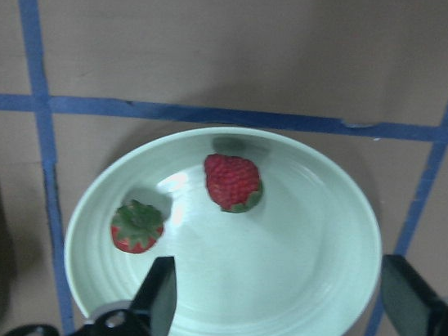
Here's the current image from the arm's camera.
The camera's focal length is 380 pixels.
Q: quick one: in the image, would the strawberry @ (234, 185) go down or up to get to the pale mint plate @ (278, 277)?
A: Down
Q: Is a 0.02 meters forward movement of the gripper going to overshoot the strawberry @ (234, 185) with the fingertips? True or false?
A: False
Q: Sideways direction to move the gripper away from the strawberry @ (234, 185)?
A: Right
